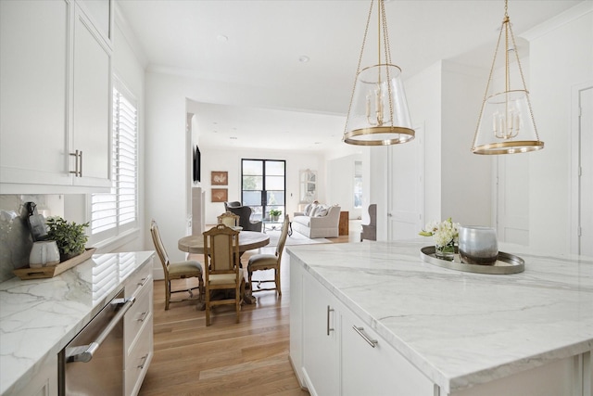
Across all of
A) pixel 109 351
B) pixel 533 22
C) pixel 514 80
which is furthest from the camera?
pixel 514 80

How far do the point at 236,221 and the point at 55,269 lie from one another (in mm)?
2929

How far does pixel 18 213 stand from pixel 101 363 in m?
0.96

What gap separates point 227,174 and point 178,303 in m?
7.82

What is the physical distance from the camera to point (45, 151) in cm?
120

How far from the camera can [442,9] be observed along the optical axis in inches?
104

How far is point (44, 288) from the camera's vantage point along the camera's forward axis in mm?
1213

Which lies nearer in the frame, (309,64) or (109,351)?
(109,351)

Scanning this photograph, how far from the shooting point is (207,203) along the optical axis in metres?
10.4

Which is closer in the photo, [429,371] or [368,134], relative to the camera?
[429,371]

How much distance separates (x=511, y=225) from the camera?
3680mm

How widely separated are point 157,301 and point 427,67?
15.3 feet

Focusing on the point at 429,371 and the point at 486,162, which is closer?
the point at 429,371

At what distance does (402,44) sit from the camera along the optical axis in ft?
10.8

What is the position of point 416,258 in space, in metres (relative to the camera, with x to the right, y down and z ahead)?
(0.73, 0.37, 1.66)

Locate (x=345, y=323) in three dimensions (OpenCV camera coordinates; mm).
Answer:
(206, 531, 1161)

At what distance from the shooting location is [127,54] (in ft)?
10.1

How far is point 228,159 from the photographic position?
34.7ft

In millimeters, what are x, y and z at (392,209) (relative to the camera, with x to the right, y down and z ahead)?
(1586, 184, 4527)

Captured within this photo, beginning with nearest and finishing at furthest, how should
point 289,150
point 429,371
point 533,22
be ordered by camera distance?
point 429,371, point 533,22, point 289,150

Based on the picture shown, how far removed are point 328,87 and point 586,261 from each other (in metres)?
3.90

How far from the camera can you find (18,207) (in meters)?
1.45

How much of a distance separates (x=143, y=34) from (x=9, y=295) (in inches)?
118
